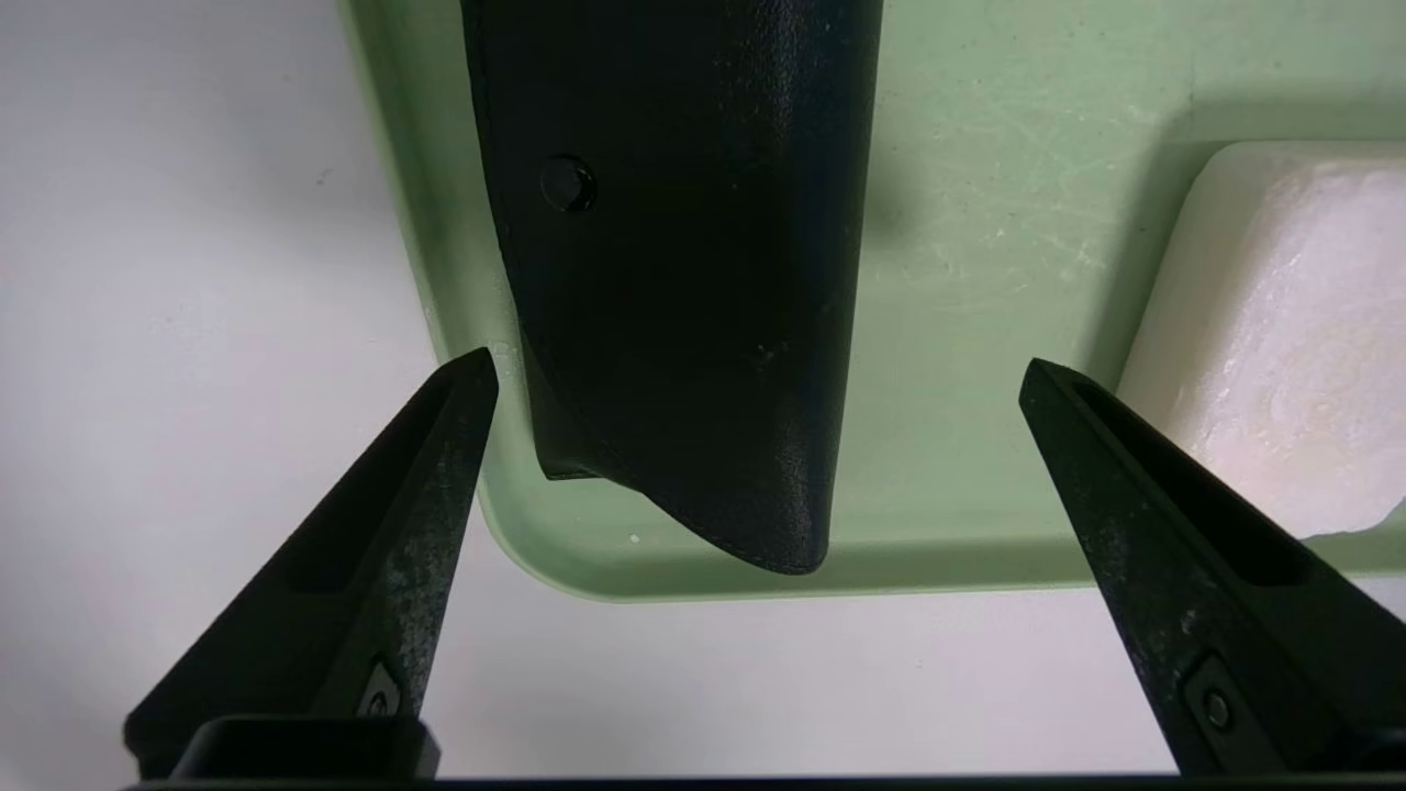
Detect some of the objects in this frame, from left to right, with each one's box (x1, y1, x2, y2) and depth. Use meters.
green tray: [343, 0, 1406, 599]; 0.147 m
black leather case: [462, 0, 881, 573]; 0.116 m
white block: [1118, 142, 1406, 537]; 0.137 m

